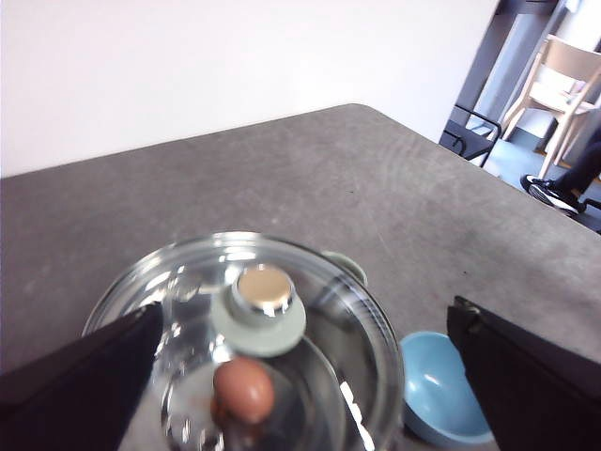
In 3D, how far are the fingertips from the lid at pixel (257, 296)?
17.0 cm.
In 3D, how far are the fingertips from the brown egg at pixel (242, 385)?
25.9 cm.
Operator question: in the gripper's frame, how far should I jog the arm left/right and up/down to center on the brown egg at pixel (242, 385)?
Left by 5.5 cm, down by 18.1 cm.
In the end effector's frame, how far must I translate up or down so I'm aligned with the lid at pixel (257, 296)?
Down by 7.9 cm.
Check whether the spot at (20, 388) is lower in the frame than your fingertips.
Yes.
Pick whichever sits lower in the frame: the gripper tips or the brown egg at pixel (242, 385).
The brown egg at pixel (242, 385).
